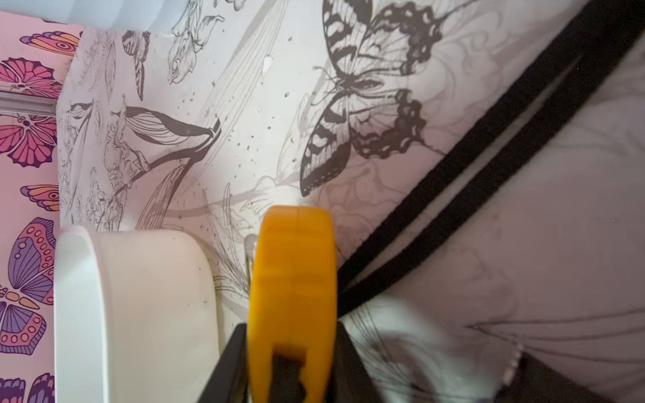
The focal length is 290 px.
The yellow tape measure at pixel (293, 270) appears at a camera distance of 3.2 in.
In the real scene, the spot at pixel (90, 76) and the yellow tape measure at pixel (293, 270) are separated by 19.4 in, point to point.
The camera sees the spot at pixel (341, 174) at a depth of 4.8 in.
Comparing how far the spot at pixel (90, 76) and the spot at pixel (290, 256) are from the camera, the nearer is the spot at pixel (290, 256).
